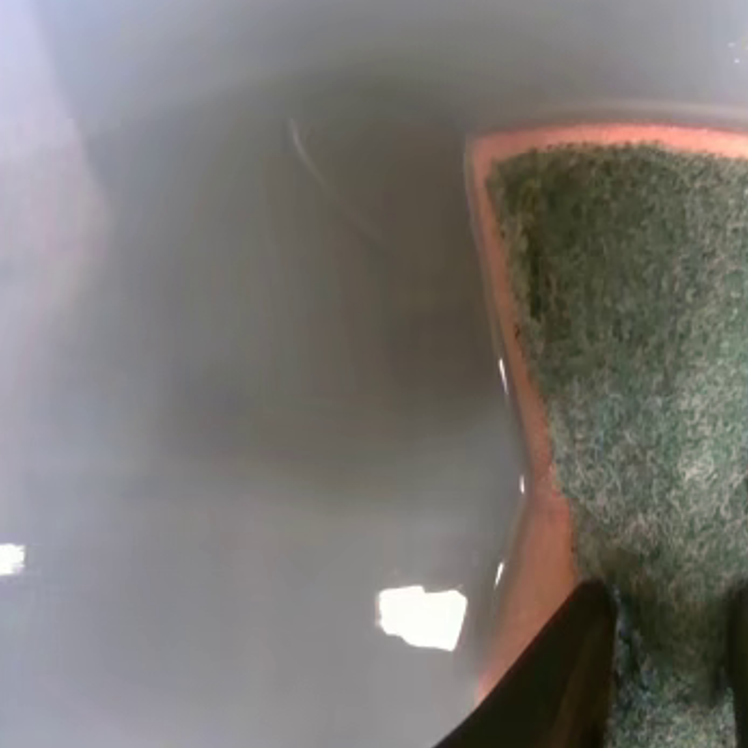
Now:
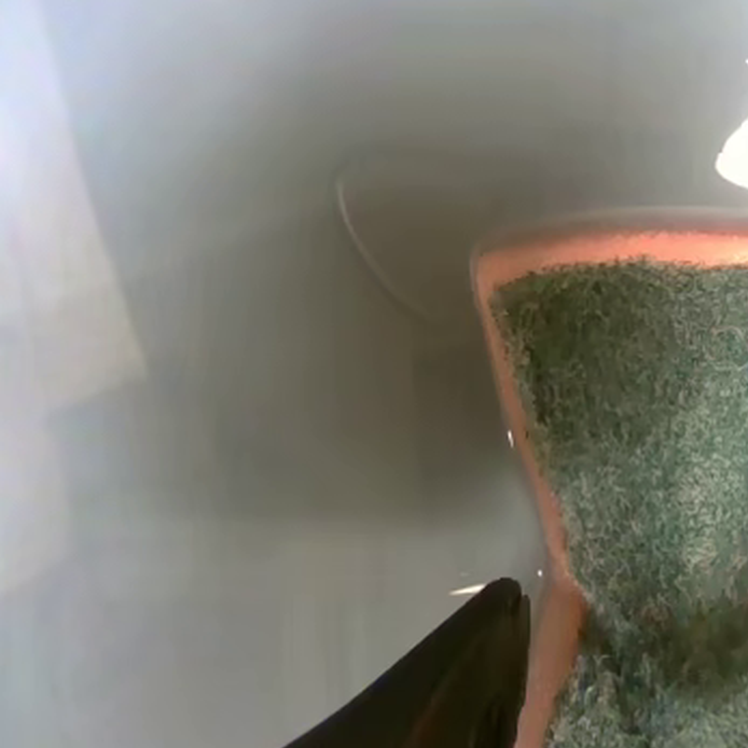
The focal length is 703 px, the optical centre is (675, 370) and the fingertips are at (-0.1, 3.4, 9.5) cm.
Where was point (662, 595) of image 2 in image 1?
[653, 510]
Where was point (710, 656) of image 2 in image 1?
[698, 576]
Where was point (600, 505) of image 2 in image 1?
[592, 413]
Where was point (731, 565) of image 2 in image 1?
[727, 482]
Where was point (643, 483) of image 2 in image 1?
[641, 389]
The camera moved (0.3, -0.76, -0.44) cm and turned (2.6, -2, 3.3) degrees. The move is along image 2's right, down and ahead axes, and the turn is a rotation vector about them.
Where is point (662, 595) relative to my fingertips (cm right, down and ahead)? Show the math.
Match in image 1: (653, 510)
Lens distortion: small
Corrected for the turn = (653, 510) rotated by (-2.6, 2, -3.3) degrees = (687, 544)
Shift in y = 544 - 595 = -51 px
Pixels from centre = 544 - 370 = 174 px
Depth = (focal length * move down - pixels from centre * move ahead) / shift = (703 * (-0.76) - 174 * (-0.44)) / (-51) = (-534.28 - (-76.56)) / (-51) = -457.72 / (-51) = 9.0 cm
Right of the camera = (x - centre x) * depth / focal length = (662 - 675) * 9.0 / 703 = -0.2 cm
Down from the camera = (y - centre y) * depth / focal length = (595 - 370) * 9.0 / 703 = 2.9 cm
From the fingertips = (right, down, depth) - fingertips = (-0.2, 2.9, 9.0) - (-0.1, 3.4, 9.5) = (-0.1, -0.5, -0.5) cm
Between the fingers? yes
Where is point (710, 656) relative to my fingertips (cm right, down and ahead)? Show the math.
Match in image 1: (698, 576)
Lens distortion: small
Corrected for the turn = (698, 576) rotated by (-2.6, 2, -3.3) degrees = (736, 609)
Shift in y = 609 - 656 = -47 px
Pixels from centre = 609 - 370 = 239 px
Depth = (focal length * move down - pixels from centre * move ahead) / shift = (703 * (-0.76) - 239 * (-0.44)) / (-47) = (-534.28 - (-105.16)) / (-47) = -429.12 / (-47) = 9.1 cm
Right of the camera = (x - centre x) * depth / focal length = (710 - 675) * 9.1 / 703 = 0.5 cm
Down from the camera = (y - centre y) * depth / focal length = (656 - 370) * 9.1 / 703 = 3.7 cm
From the fingertips = (right, down, depth) - fingertips = (0.5, 3.7, 9.1) - (-0.1, 3.4, 9.5) = (0.6, 0.3, -0.4) cm
Between the fingers? yes
